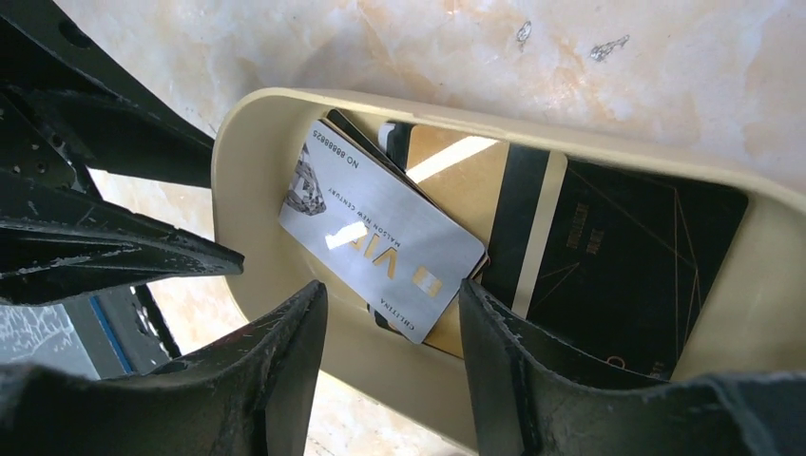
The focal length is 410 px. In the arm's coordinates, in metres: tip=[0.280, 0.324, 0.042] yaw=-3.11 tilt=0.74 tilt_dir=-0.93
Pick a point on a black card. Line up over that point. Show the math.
Black card: at (627, 256)
Where the gripper would land: (406, 277)
Error right in the image: about 0.074 m
Error up in the image: about 0.020 m
Image right, in the arm's axes = (cos(yaw), sin(yaw)) = (cos(-3.11), sin(-3.11)) = (-1.000, -0.032)
Image up, in the arm's axes = (-sin(yaw), cos(yaw)) = (0.032, -1.000)
Move = error right * image right + error up * image up = 0.074 * (-1.000, -0.032) + 0.020 * (0.032, -1.000) = (-0.073, -0.022) m
Goal = tip + move = (0.280, 0.324) + (-0.073, -0.022) = (0.207, 0.302) m
Distance to move = sqrt((-0.073)^2 + (-0.022)^2) = 0.076 m
Lined up to begin with (within 0.02 m)? 0.076 >= 0.02, so no
